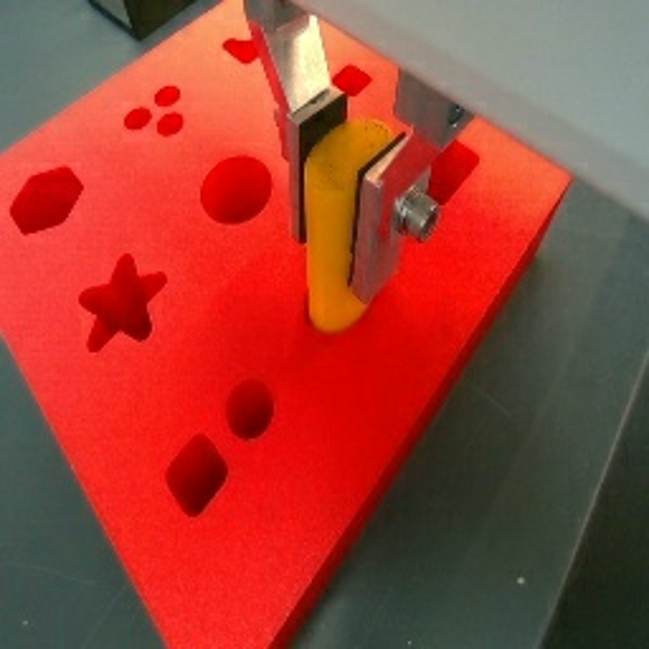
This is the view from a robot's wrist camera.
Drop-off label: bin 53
Operator: Please report the distance between the lens and the red block seen at (153, 384). Give it in millimeters.
Robot: ~152 mm.
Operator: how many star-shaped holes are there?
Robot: Just one
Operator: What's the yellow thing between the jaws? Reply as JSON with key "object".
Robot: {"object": "rounded peg"}
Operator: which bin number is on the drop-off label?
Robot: The drop-off label says bin 53.
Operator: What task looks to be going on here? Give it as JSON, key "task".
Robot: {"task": "inserting a part into a matching hole"}
